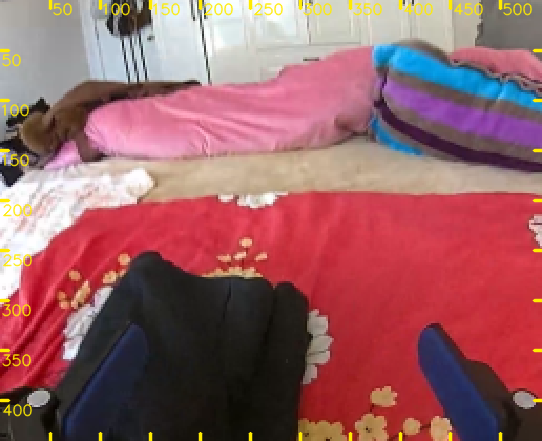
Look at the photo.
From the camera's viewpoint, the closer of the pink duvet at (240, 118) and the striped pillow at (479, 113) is the striped pillow.
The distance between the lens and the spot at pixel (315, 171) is 693 millimetres.
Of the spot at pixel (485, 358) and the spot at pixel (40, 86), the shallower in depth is the spot at pixel (485, 358).
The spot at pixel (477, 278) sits 334 millimetres from the camera.
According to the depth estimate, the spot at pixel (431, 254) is 386 millimetres from the camera.
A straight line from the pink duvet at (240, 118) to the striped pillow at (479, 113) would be 544 millimetres long.
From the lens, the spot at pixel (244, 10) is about 2212 millimetres away.
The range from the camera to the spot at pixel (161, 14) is 2227 millimetres.
